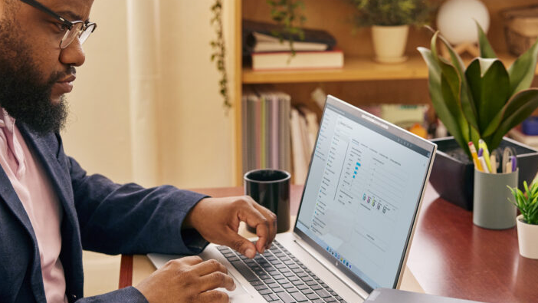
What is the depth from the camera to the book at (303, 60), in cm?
255.7
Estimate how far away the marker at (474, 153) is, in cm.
150.4
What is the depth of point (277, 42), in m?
2.594
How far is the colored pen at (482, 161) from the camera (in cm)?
149.0
